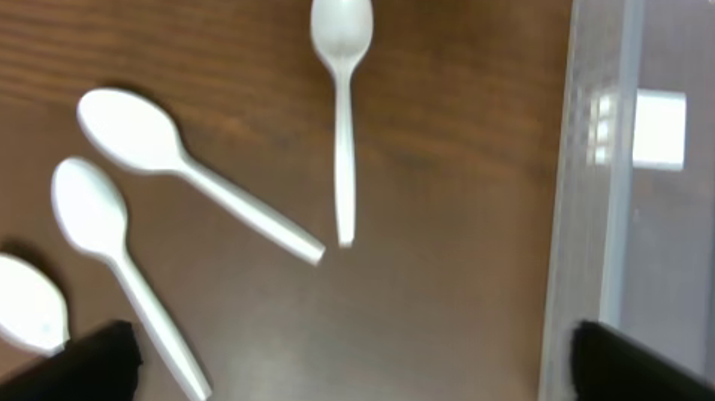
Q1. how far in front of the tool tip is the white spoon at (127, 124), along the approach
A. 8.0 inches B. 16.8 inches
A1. A

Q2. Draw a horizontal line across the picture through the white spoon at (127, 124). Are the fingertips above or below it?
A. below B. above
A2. A

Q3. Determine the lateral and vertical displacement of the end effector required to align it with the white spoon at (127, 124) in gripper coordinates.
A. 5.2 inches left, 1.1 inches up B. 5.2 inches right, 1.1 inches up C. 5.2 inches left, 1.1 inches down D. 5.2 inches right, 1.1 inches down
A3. C

